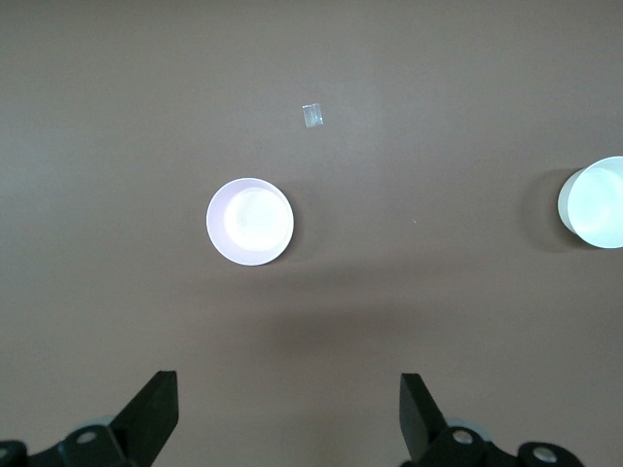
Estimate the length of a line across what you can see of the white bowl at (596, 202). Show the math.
True span: about 10.8 cm
Edge pixels: (589, 165), (589, 244)
Span in pixels = 244 - 165 = 79 px
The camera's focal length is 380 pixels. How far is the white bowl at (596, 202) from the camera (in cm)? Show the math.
Depth = focal length * true span / span in pixels = 380 * 10.8 / 79 = 51.9 cm
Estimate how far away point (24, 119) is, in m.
0.55
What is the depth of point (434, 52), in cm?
51.1
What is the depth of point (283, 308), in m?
0.57
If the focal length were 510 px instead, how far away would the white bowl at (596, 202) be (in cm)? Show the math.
Depth = focal length * true span / span in pixels = 510 * 10.8 / 79 = 69.7 cm
